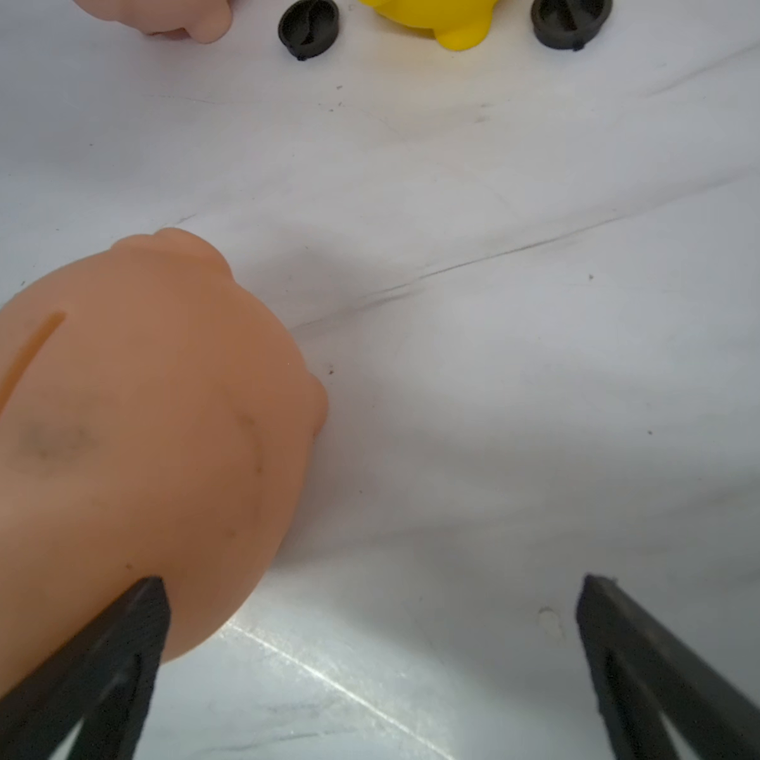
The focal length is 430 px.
Straight-line range from the fingertips to the yellow piggy bank at pixel 453,27: 9.2in.
Straight-line range from the fingertips to the peach piggy bank at pixel 102,457: 2.5in.
